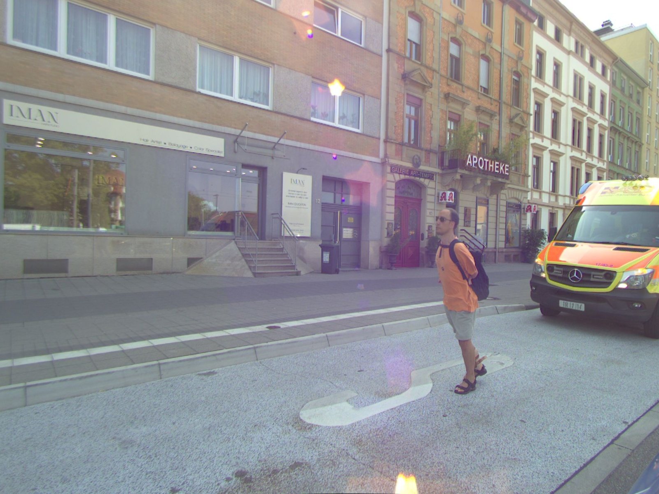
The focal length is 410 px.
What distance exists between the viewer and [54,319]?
6.22m

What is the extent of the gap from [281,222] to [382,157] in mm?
5894

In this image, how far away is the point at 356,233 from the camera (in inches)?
697

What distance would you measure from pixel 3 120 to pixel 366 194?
11919 millimetres

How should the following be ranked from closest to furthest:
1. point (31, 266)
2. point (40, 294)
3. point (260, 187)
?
point (40, 294), point (31, 266), point (260, 187)

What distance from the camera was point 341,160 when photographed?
53.2ft

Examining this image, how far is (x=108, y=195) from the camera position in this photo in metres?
13.3

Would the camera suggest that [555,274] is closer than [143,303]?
Yes

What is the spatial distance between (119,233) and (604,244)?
37.8ft

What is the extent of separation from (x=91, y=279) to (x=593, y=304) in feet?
35.6

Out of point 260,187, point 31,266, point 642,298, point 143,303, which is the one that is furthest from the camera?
point 260,187

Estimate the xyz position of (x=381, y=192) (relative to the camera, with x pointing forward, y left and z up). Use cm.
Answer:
(1756, -224, 225)

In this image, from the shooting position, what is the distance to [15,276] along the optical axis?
10.3 meters

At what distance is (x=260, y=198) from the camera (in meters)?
14.5

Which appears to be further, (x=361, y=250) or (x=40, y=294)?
(x=361, y=250)

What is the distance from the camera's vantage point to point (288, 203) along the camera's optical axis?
14.8 meters

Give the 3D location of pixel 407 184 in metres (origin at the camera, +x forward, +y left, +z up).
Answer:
(18.82, -3.62, 2.79)

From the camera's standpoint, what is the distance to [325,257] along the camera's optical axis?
1435 cm

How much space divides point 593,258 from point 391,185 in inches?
461

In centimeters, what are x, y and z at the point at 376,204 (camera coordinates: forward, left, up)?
(1743, -202, 177)

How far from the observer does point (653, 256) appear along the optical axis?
19.8 feet

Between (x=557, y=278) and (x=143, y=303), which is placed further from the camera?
(x=143, y=303)

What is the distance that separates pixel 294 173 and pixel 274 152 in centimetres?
103
